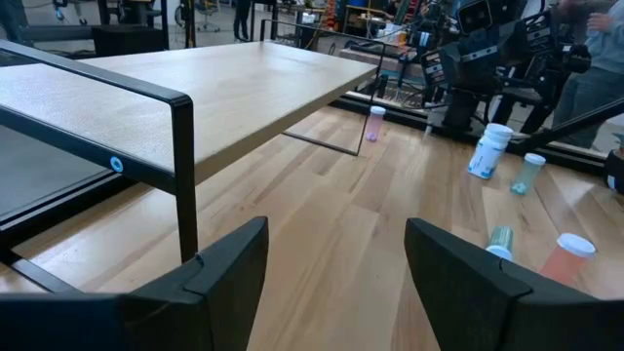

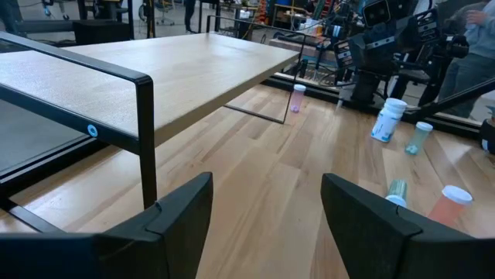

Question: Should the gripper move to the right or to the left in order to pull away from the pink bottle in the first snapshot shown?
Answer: Left

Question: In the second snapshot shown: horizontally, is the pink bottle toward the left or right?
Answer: Right

